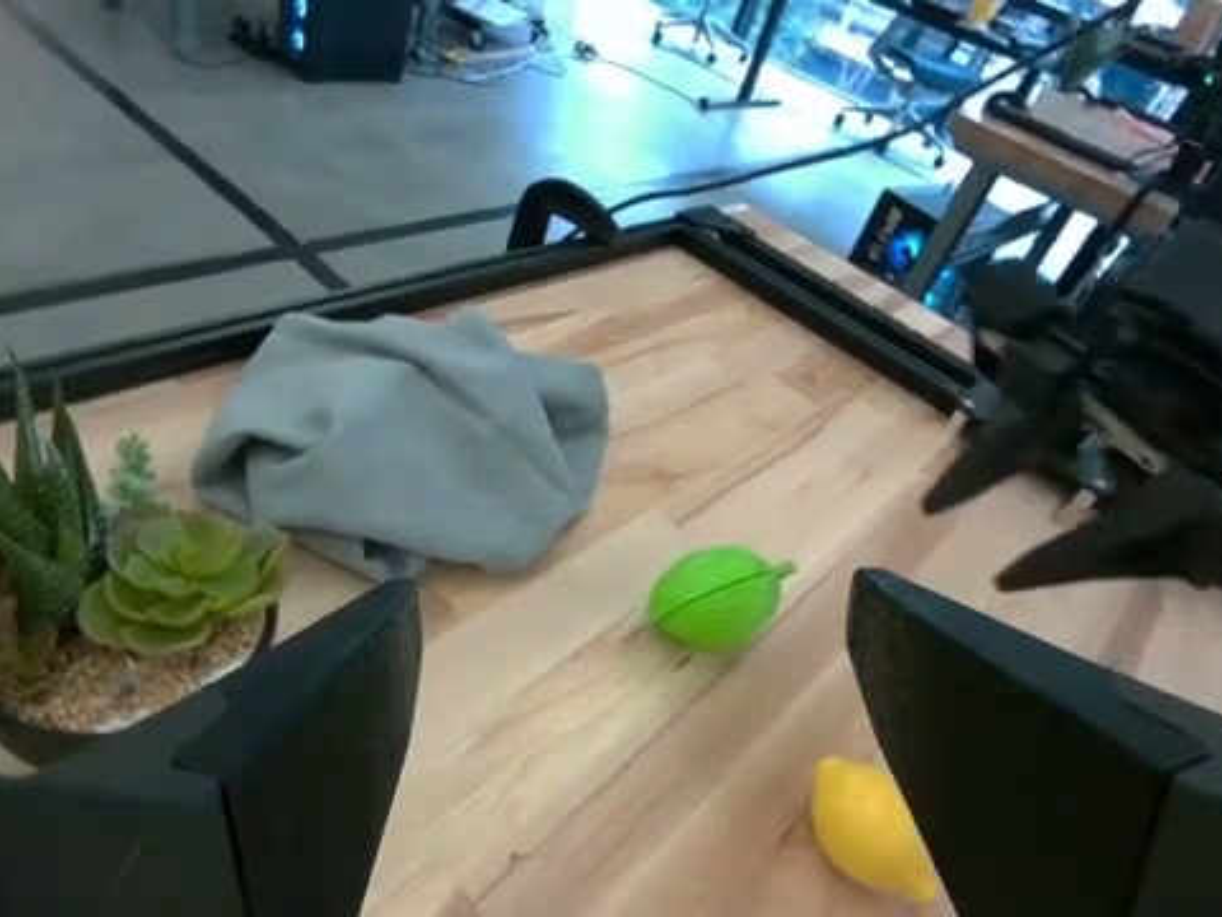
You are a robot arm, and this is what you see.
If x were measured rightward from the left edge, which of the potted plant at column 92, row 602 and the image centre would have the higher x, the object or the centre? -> the centre
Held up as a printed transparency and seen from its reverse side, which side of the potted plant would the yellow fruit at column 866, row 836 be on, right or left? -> left
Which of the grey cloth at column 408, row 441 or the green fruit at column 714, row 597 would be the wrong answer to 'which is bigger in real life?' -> the green fruit
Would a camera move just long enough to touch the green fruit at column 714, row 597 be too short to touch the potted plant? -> no
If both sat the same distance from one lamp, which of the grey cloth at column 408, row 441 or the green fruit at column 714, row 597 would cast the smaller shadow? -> the green fruit
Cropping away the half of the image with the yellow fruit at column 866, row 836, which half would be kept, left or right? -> left
